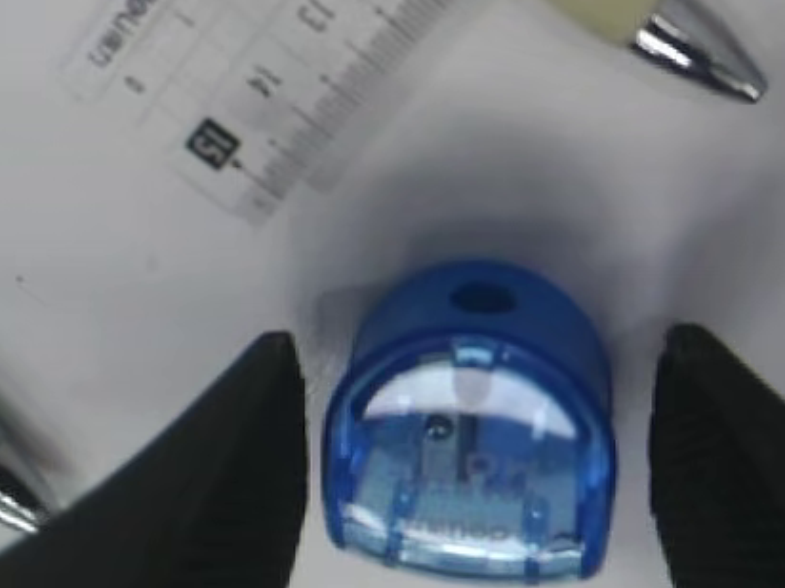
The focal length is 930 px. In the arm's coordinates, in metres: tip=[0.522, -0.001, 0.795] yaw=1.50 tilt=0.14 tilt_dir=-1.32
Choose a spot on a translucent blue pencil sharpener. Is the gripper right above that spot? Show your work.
Translucent blue pencil sharpener: pixel (471, 431)
Going straight down, the gripper lands at: (470, 355)
Offset right in the image: about 0.002 m
Offset up in the image: about -0.003 m
Image right, in the arm's axes = (cos(yaw), sin(yaw)) = (cos(1.50), sin(1.50)) = (0.071, 0.997)
Image up, in the arm's axes = (-sin(yaw), cos(yaw)) = (-0.997, 0.071)
Move = offset right * image right + offset up * image up = 0.002 * (0.071, 0.997) + (-0.003) * (-0.997, 0.071) = (0.003, 0.002) m
Target = tip + move = (0.522, -0.001) + (0.003, 0.002) = (0.525, 0.001) m
Distance to move = sqrt(0.003^2 + 0.002^2) = 0.004 m
Lined up (within 0.02 m)? 0.004 < 0.02, so yes
